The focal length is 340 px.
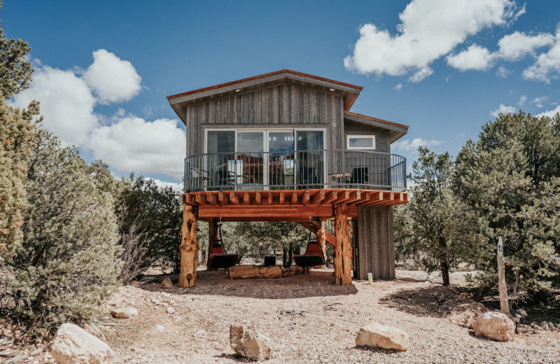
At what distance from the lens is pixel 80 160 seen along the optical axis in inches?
236

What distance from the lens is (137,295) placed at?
7656mm

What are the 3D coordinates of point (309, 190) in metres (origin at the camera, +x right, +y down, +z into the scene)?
(0.78, 0.24, 9.09)

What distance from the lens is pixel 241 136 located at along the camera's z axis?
36.1 ft

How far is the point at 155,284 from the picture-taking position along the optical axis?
34.3 feet

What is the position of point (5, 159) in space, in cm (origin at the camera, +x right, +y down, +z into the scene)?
(-382, -31, 470)

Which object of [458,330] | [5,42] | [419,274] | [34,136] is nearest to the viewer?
[34,136]

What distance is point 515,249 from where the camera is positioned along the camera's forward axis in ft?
26.9

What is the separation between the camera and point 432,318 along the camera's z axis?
23.9 feet

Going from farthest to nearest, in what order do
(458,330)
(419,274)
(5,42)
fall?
1. (419,274)
2. (5,42)
3. (458,330)

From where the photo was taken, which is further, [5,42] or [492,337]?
[5,42]

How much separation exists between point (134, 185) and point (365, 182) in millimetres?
7881

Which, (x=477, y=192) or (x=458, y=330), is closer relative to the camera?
(x=458, y=330)

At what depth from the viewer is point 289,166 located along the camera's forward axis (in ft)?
34.0

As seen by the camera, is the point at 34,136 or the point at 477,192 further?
the point at 477,192

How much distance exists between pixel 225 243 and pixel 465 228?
1442 cm

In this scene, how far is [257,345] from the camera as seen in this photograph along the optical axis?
15.4 ft

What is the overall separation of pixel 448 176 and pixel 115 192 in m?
11.4

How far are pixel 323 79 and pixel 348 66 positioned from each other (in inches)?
161

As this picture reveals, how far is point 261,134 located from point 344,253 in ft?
15.0

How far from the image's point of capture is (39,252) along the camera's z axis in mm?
5199

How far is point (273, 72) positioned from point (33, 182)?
757 cm

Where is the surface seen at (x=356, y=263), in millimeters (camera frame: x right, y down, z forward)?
(2795, 2974, 12289)
